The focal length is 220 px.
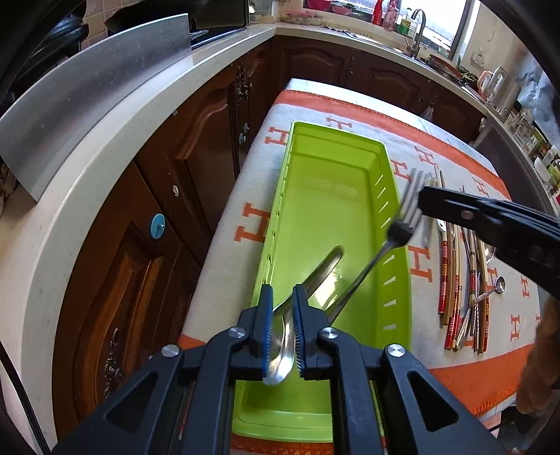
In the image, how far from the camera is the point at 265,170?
24.9cm

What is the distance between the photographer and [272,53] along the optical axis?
650mm

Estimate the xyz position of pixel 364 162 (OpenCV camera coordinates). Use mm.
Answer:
(113, -98, 255)

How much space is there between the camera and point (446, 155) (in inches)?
13.17

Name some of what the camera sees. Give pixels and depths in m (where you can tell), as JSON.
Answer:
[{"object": "fork", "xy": [403, 224]}, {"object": "metal spoon", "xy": [284, 336]}, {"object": "green tray", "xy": [394, 196], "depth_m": 0.193}]

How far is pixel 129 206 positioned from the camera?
0.207m

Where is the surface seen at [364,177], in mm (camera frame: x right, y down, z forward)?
(112, -79, 258)

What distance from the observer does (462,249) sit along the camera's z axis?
0.734 feet

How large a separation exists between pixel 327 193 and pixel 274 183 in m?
0.061

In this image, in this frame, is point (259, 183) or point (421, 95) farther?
point (421, 95)

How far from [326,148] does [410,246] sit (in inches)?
6.21

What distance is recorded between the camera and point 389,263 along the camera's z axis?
0.580 feet

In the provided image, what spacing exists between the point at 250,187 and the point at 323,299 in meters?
0.140

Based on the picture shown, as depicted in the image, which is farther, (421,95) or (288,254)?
(421,95)

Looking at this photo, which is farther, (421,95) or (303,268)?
(421,95)

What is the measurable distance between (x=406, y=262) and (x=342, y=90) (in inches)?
18.20

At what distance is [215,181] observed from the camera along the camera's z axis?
1.620ft

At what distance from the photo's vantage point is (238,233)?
206 mm
